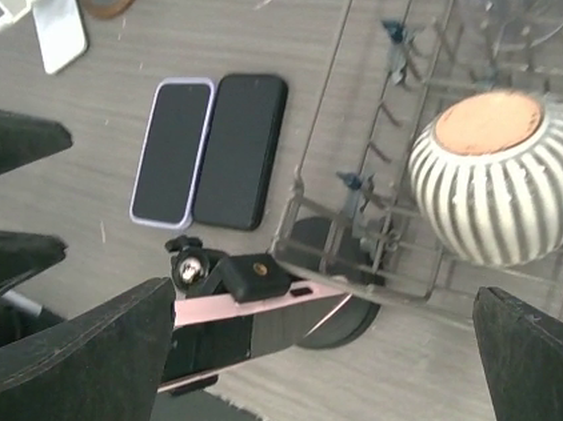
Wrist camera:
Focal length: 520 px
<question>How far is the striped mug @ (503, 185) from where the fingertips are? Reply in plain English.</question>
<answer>The striped mug @ (503, 185) is located 14.8 cm from the end effector's fingertips.</answer>
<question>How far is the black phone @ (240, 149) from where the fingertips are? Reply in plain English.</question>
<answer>The black phone @ (240, 149) is located 35.7 cm from the end effector's fingertips.</answer>
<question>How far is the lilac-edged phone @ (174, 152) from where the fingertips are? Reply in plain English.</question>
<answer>The lilac-edged phone @ (174, 152) is located 40.6 cm from the end effector's fingertips.</answer>
